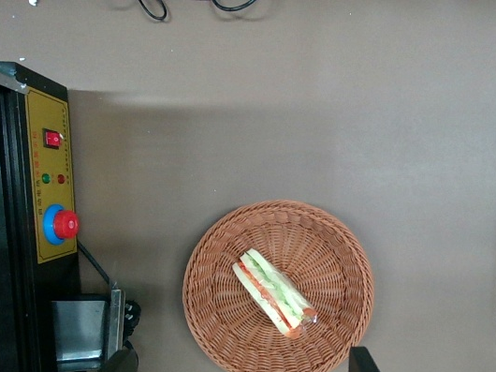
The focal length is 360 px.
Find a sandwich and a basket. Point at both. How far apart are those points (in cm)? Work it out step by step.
Sandwich: pixel (272, 292), depth ≈ 51.5 cm
Basket: pixel (216, 319), depth ≈ 59.2 cm
Difference in the image plane ≈ 11.1 cm
Depth difference = 59.2 − 51.5 = 7.7 cm
Straight-line distance = √(difference in the image plane² + depth difference²) = √(11.1² + 7.7²) = 13.5 cm
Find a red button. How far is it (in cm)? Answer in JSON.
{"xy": [67, 224], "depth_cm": 51.6}
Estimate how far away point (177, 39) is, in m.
0.56
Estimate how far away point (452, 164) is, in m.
0.60
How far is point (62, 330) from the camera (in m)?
0.53
